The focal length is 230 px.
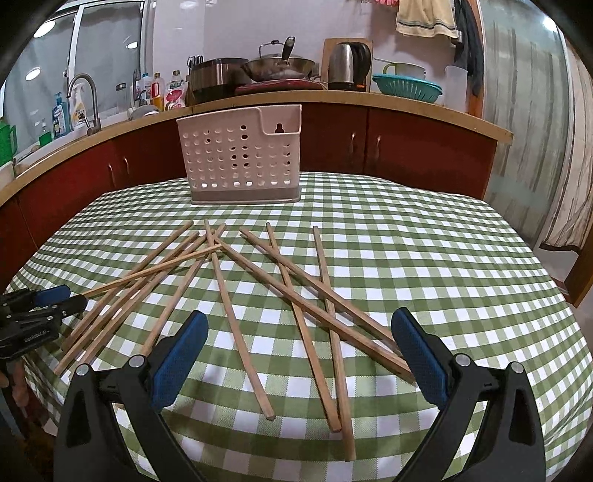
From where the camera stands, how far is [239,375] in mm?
131

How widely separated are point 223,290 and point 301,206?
0.19 meters

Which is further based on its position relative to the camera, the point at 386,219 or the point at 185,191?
the point at 185,191

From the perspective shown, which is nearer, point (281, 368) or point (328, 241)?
point (281, 368)

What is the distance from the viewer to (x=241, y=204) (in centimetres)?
33.2

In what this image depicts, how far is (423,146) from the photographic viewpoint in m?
0.49

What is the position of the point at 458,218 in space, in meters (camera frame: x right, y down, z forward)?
(0.269, -0.054, 0.309)

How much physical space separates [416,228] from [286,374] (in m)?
0.25

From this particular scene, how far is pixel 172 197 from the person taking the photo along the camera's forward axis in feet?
1.23

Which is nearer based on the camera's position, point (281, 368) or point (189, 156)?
point (281, 368)

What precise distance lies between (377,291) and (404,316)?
9.5 cm

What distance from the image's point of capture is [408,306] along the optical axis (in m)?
0.17

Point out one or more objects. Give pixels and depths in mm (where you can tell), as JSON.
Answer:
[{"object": "tap", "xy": [96, 110]}, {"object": "teal colander", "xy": [407, 88], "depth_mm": 602}, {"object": "pink perforated utensil holder", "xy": [237, 162], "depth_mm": 297}, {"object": "kettle", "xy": [348, 65], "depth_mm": 593}, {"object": "striped curtain", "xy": [578, 170]}, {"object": "green checked tablecloth", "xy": [445, 259], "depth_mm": 223}]

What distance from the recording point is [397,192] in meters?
0.38

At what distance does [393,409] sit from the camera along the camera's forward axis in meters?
0.11

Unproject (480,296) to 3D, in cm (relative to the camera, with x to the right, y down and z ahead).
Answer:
(18.9, 4.7, 17.6)

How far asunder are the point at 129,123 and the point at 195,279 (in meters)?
0.74

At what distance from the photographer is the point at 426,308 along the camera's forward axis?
0.565 ft
